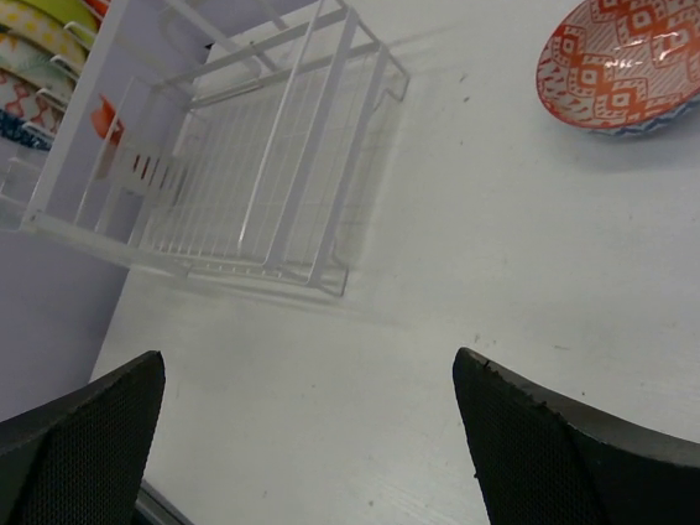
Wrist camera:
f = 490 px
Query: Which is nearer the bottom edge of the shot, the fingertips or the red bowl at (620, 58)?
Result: The fingertips
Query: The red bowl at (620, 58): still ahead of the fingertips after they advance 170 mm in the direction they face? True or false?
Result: True
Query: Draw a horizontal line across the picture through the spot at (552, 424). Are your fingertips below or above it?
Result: Above
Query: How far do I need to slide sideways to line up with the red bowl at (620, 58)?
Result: 228 mm right
